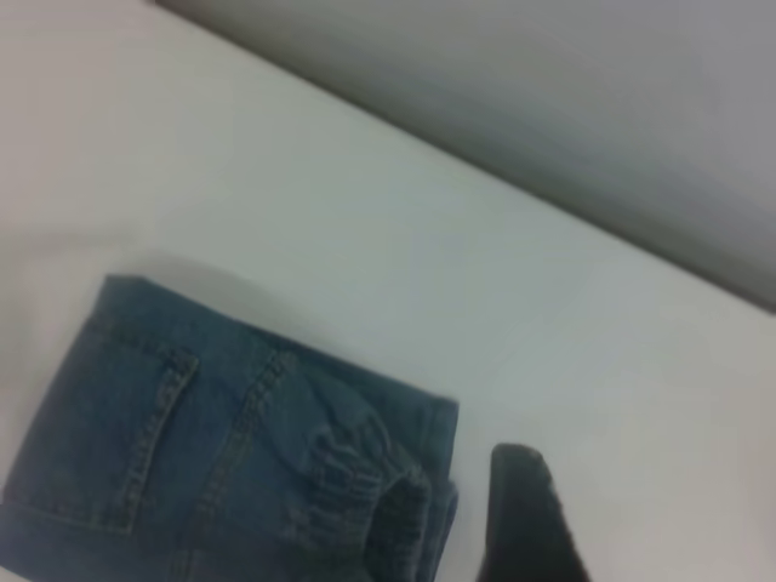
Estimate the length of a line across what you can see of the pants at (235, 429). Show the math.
Real span ≈ 28.0 cm
Opposite edges: (29, 429), (455, 429)
Apparent span = 455 - 29 = 426 px
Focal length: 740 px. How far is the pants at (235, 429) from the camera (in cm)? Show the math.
Depth = focal length · real span / apparent span = 740 · 28.0 / 426 = 48.6 cm
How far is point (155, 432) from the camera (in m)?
0.455
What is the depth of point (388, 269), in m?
0.568
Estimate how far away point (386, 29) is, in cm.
57.4
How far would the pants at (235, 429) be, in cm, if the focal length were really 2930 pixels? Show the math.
Depth = focal length · real span / apparent span = 2930 · 28.0 / 426 = 192.6 cm
